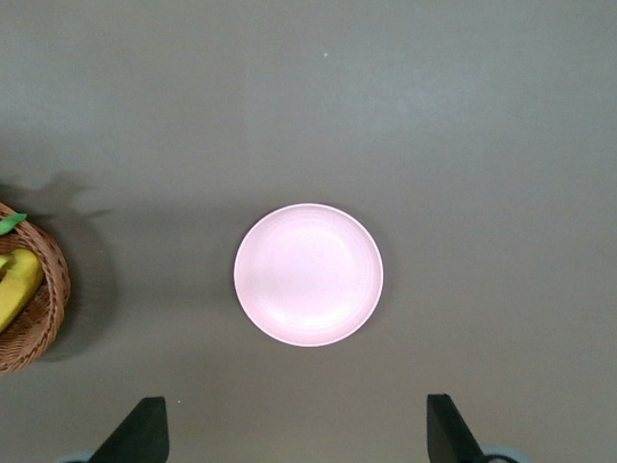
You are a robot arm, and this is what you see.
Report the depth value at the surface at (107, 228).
Roughly 24.0 in.
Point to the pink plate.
(307, 275)
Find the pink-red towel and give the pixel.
I'd need a view that shows the pink-red towel, and this one doesn't.
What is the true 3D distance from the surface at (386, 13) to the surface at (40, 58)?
Roughly 17.2 in.
